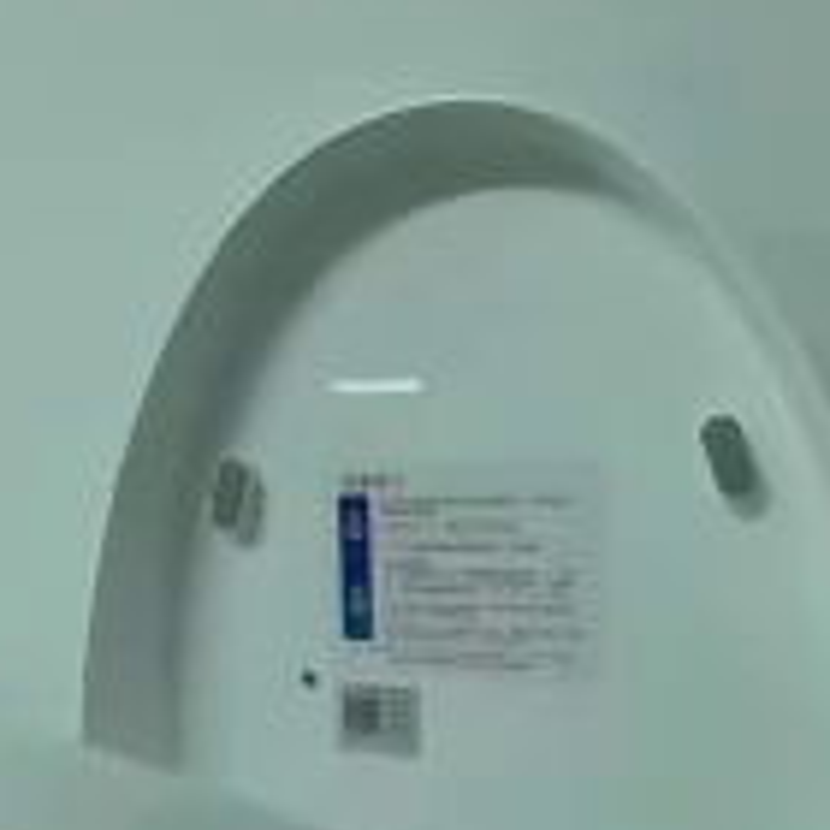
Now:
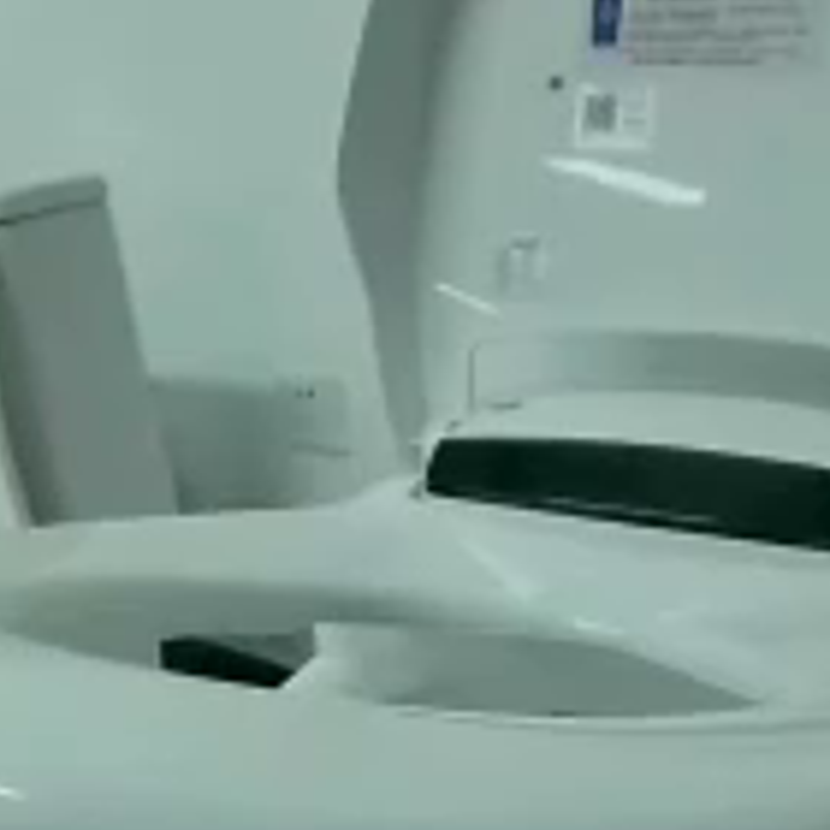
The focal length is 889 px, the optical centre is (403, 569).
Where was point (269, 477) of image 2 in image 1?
out of view
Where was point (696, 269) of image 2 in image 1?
out of view
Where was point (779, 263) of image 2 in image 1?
out of view
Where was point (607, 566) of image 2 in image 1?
out of view
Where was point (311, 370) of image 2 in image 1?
out of view
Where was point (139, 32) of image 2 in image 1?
out of view
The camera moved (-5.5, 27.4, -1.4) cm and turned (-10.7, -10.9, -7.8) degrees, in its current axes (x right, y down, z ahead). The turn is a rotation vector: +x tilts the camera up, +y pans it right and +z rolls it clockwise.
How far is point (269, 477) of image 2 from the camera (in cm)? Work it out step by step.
Same point in image 1: out of view, so can't triangulate
Estimated depth: about 101.8 cm
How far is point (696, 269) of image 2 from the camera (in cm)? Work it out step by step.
Same point in image 1: out of view, so can't triangulate
Estimated depth: about 50.3 cm
